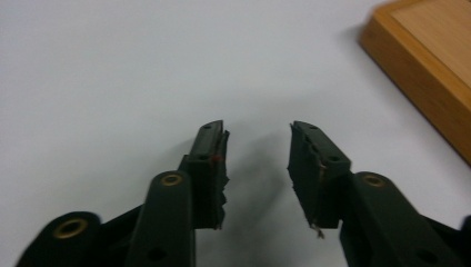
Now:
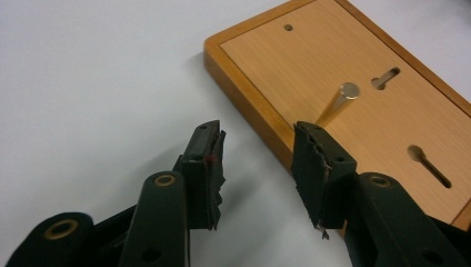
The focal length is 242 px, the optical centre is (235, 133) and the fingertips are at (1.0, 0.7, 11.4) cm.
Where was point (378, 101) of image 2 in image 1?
out of view
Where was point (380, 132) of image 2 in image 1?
out of view
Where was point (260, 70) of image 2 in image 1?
[442, 43]
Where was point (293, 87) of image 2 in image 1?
out of view
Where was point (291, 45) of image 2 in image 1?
out of view
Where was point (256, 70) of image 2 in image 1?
[437, 43]
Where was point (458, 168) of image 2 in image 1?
out of view
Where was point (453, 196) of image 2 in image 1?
out of view
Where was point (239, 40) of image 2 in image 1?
[412, 10]
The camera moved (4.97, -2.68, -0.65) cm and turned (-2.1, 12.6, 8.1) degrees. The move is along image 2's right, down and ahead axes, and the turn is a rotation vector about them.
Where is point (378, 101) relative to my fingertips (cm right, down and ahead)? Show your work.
Same point in image 1: out of view, so can't triangulate
Depth: about 15.2 cm
Right of the camera = (x - centre x) * depth / focal length = (378 - 235) * 15.2 / 242 = 9.0 cm
Down from the camera = (y - centre y) * depth / focal length = (101 - 133) * 15.2 / 242 = -2.0 cm
Offset = (right, down, depth) - fingertips = (9.0, -2.0, 15.2) - (1.0, 0.7, 11.4) = (8.0, -2.7, 3.8) cm
Would the fingertips close on that exact spot? no
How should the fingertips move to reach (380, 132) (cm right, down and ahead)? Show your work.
Same point in image 1: out of view, so can't triangulate
Depth: about 14.3 cm
Right of the camera = (x - centre x) * depth / focal length = (380 - 235) * 14.3 / 242 = 8.6 cm
Down from the camera = (y - centre y) * depth / focal length = (132 - 133) * 14.3 / 242 = -0.1 cm
Offset = (right, down, depth) - fingertips = (8.6, -0.1, 14.3) - (1.0, 0.7, 11.4) = (7.6, -0.8, 2.9) cm
Would the fingertips close on that exact spot? no
